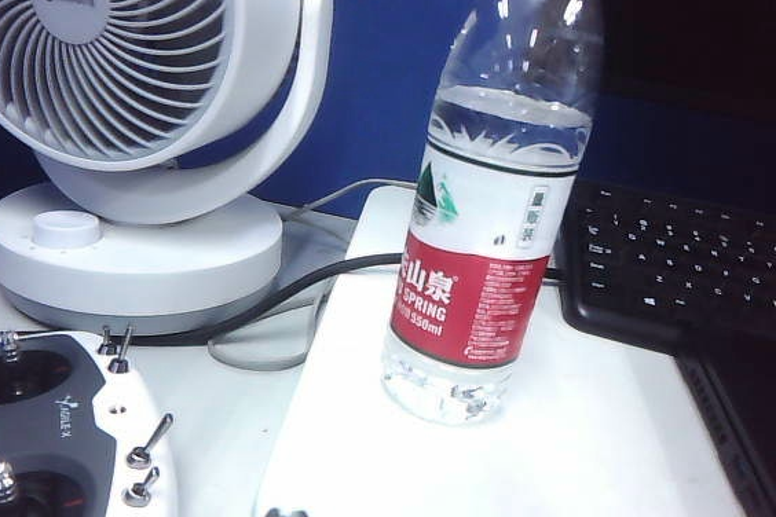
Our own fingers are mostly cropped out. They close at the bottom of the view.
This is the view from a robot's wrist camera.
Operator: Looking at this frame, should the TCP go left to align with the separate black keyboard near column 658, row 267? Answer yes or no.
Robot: No.
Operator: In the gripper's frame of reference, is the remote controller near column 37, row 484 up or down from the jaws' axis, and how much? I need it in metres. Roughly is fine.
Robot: down: 0.10
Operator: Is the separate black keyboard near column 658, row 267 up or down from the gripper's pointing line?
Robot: down
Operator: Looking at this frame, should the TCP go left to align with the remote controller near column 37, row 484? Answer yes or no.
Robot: Yes.
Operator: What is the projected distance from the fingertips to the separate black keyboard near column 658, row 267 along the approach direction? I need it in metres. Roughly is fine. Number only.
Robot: 0.31
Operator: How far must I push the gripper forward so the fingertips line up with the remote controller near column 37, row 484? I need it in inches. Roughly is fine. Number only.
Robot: 4
